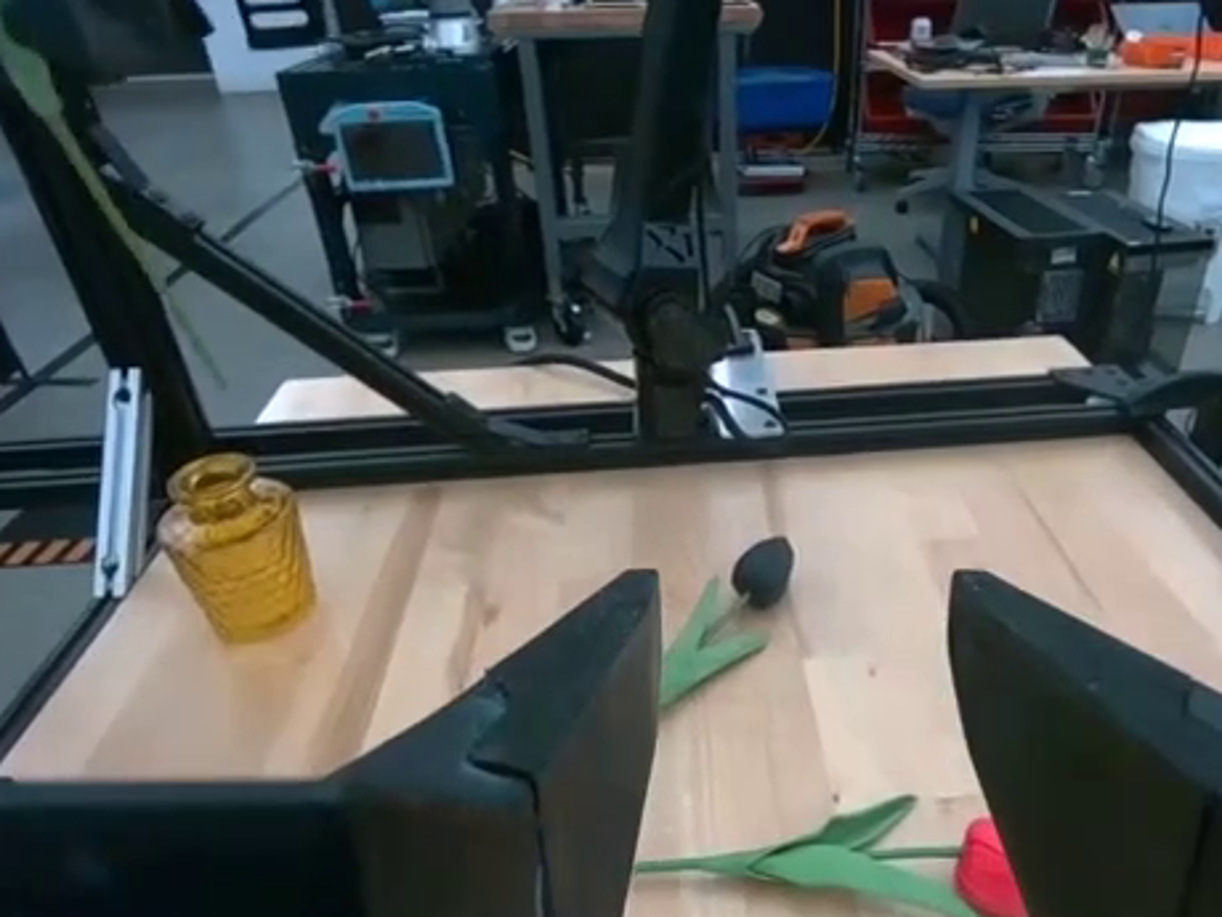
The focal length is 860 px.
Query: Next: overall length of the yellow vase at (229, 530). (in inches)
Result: 4.4 inches
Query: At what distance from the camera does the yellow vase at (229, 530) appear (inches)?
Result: 18.9 inches
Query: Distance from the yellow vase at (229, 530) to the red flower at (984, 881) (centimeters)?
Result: 42.7 centimeters
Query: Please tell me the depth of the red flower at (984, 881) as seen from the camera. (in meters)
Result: 0.352 meters
